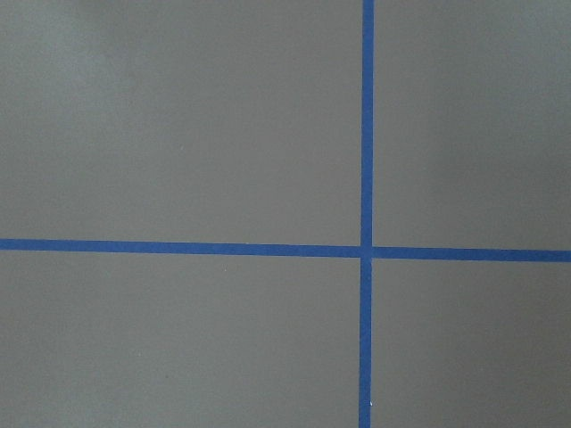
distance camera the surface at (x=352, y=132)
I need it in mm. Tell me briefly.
In camera coordinates, the surface at (x=352, y=132) has a depth of 368 millimetres.
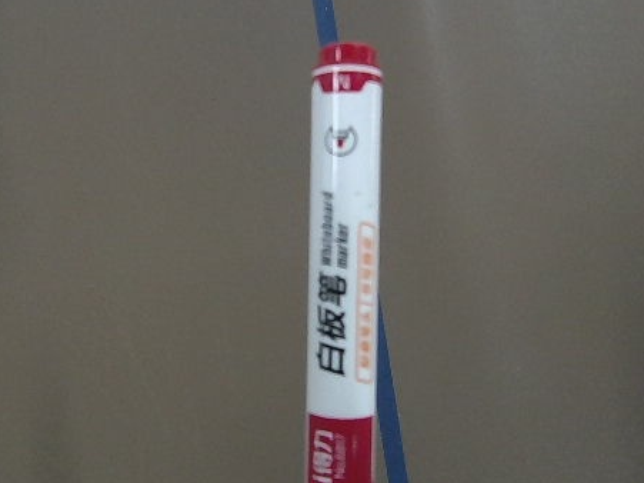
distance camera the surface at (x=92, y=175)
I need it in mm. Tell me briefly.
In camera coordinates, the surface at (x=92, y=175) has a depth of 322 millimetres.
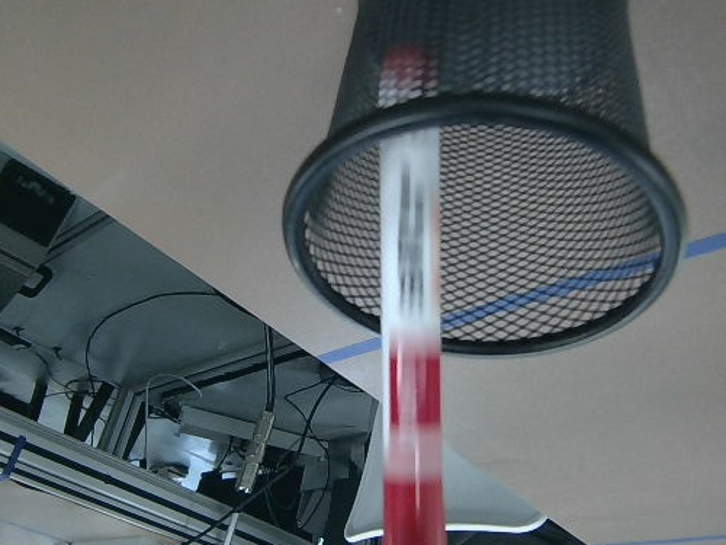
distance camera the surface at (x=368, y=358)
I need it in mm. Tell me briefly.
In camera coordinates, the surface at (x=368, y=358) has a depth of 410 millimetres.
